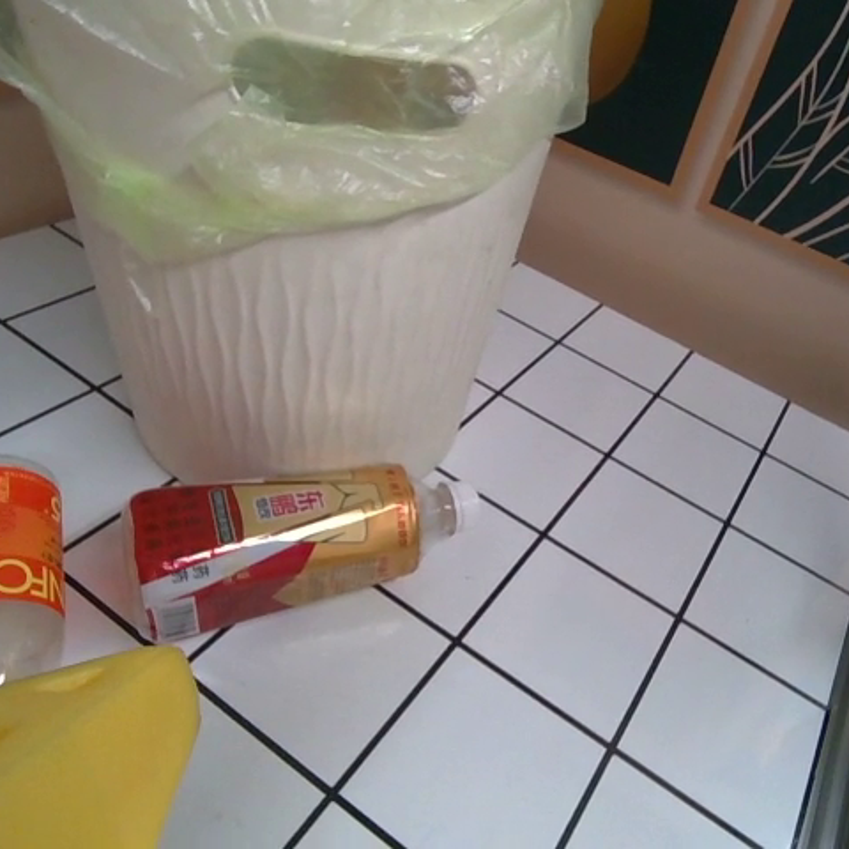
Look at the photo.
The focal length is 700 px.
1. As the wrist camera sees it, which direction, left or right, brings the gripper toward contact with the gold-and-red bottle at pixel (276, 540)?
left
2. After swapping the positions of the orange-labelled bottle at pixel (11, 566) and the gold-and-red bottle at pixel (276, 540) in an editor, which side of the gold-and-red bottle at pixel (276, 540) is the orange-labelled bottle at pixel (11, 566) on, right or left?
right
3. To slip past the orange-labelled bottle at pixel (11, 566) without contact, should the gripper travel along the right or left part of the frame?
right
